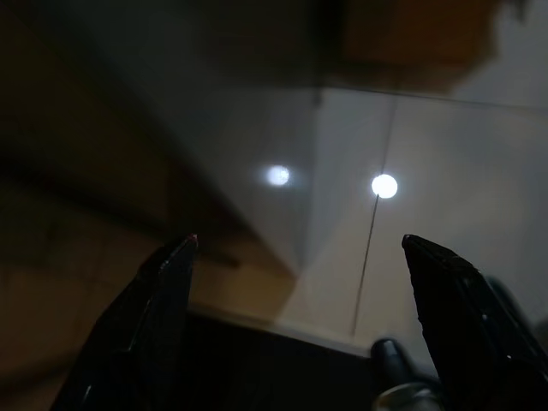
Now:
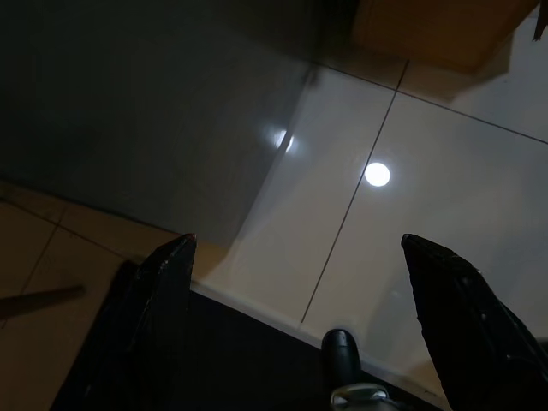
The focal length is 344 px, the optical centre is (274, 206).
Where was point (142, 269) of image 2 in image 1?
on the gripper
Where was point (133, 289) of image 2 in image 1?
on the gripper
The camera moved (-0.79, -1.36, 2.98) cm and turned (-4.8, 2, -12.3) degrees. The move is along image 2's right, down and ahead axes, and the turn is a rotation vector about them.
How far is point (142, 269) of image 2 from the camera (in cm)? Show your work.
Same point in image 1: it moves with the camera, so can't triangulate
Estimated depth ≈ 8.5 cm
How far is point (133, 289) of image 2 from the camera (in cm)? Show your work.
Same point in image 1: it moves with the camera, so can't triangulate
Estimated depth ≈ 7.8 cm
